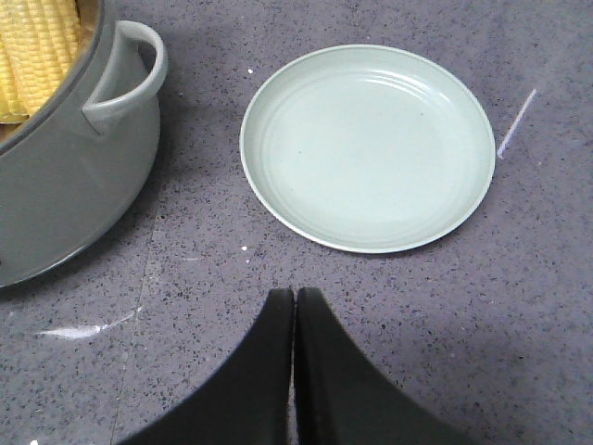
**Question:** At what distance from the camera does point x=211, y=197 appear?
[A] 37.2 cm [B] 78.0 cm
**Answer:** A

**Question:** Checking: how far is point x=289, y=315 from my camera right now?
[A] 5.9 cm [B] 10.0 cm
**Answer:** B

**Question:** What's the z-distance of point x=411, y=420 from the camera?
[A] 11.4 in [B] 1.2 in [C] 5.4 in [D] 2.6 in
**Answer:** D

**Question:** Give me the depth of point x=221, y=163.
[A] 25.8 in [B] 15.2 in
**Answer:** B

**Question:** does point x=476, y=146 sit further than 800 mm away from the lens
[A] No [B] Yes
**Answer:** A

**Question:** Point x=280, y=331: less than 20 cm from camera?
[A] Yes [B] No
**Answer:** A

